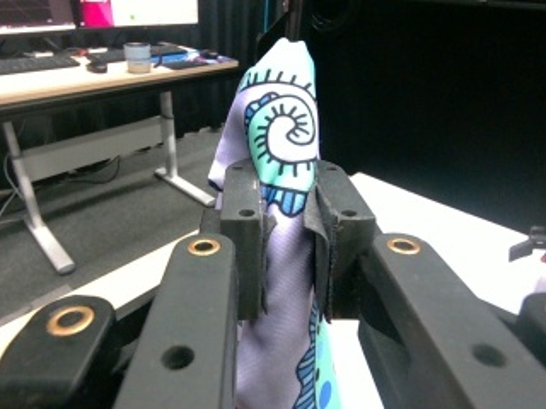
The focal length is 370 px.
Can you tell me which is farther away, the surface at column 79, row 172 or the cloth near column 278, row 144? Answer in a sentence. Given the surface at column 79, row 172 and the cloth near column 278, row 144, the farther one from the lens is the surface at column 79, row 172.
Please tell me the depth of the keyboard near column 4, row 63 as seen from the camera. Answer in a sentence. The depth of the keyboard near column 4, row 63 is 130.1 cm.
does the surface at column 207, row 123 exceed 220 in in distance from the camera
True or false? false
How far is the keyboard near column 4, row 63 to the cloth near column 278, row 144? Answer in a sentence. As the crow flies, the keyboard near column 4, row 63 to the cloth near column 278, row 144 is 163.3 cm.
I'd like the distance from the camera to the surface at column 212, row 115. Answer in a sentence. The surface at column 212, row 115 has a depth from the camera of 280.6 cm.
